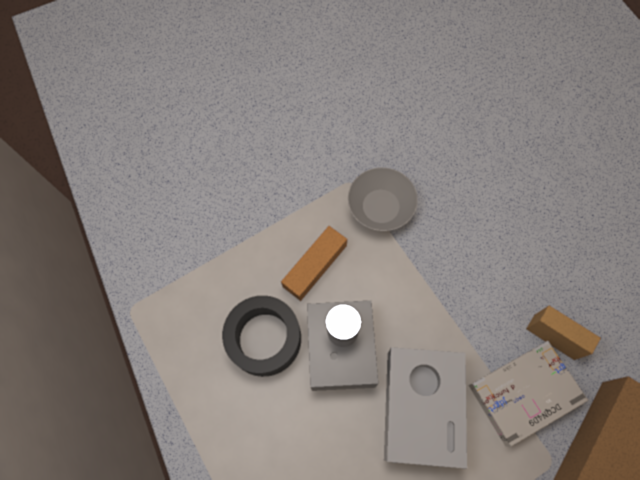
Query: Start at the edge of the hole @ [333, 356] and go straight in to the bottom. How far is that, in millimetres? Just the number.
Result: 4
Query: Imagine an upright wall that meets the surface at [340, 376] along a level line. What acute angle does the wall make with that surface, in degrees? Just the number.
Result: 90
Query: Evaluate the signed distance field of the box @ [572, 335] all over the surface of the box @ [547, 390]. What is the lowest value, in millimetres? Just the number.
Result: 6
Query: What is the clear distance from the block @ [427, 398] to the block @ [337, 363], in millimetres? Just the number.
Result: 16
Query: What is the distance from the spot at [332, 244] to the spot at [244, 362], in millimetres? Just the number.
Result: 224
